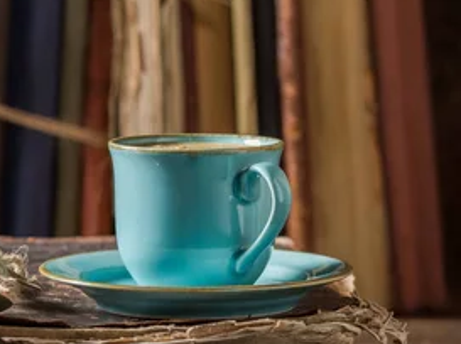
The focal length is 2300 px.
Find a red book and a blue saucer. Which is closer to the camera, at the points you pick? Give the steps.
Red book: at (404, 117), depth ≈ 144.2 cm
Blue saucer: at (198, 301), depth ≈ 98.8 cm
Depths: 98.8 < 144.2
Closer to the camera: blue saucer
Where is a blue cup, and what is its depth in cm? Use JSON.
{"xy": [198, 208], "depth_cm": 101.3}
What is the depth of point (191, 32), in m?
1.40
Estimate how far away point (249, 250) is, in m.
1.01
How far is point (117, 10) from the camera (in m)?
1.40
